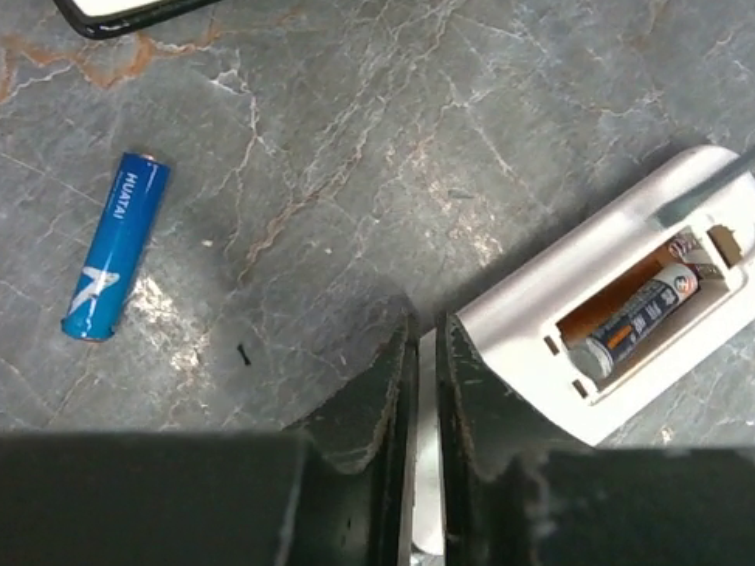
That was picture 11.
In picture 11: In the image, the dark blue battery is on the left.
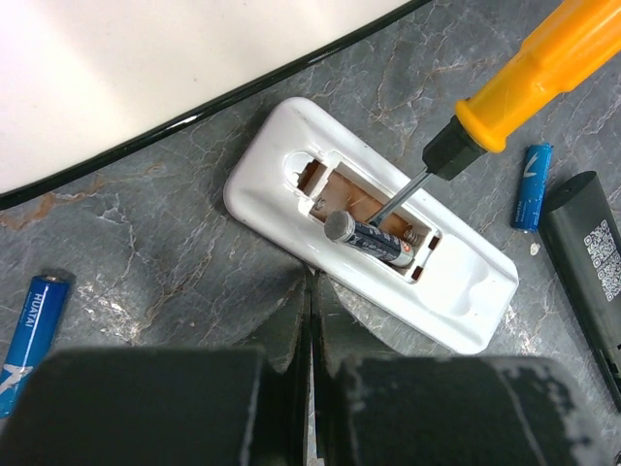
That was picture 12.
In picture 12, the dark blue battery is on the right.
